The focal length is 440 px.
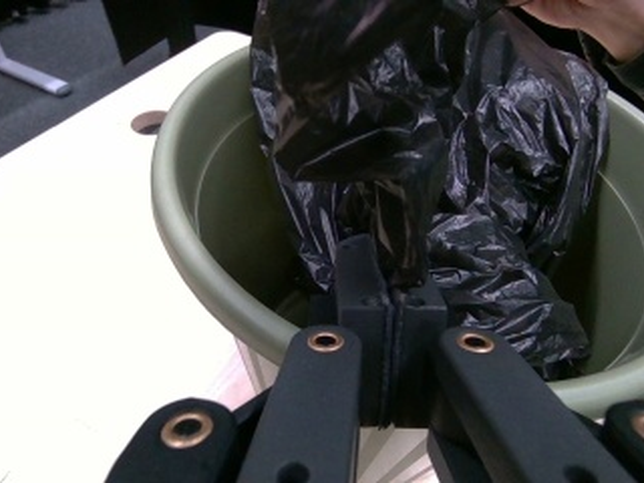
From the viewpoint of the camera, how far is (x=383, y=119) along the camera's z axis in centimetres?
7.3

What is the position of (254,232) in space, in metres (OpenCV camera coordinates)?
(-0.037, -0.005, 0.243)

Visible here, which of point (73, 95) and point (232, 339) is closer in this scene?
point (232, 339)

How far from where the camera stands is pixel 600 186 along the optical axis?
7.97 inches

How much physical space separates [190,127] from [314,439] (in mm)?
153

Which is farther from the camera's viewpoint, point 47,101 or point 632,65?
point 47,101

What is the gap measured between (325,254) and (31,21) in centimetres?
261.5

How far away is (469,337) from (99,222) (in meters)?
0.399

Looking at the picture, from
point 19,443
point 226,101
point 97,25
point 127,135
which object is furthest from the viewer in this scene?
point 97,25

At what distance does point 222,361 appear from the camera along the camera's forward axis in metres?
0.316

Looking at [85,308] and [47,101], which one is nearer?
[85,308]

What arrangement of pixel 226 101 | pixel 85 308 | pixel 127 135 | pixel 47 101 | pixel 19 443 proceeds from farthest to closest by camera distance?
1. pixel 47 101
2. pixel 127 135
3. pixel 85 308
4. pixel 19 443
5. pixel 226 101

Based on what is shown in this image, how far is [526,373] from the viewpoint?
0.062 meters

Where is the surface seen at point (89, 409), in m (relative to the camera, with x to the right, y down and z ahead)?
(-0.152, 0.110, 0.289)

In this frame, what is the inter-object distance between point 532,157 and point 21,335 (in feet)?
1.157

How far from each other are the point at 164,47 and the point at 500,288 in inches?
81.89

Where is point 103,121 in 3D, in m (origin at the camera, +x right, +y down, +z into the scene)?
(-0.249, -0.137, 0.505)

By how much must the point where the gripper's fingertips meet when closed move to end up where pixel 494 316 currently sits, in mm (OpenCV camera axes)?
(36, 14, 10)

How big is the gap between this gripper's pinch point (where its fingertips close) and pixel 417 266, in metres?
0.031

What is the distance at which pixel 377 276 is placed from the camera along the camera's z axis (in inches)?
3.45

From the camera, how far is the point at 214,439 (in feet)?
0.181

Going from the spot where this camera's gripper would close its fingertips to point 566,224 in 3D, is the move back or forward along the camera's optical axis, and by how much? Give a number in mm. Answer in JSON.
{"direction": "forward", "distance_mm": 61}

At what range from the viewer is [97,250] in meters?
0.378

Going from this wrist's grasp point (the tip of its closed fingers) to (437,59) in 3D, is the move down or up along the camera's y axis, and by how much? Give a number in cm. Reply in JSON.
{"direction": "up", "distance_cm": 3.7}

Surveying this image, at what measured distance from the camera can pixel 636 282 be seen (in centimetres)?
17.9

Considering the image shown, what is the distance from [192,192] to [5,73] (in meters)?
2.117

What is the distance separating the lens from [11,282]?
0.352 meters
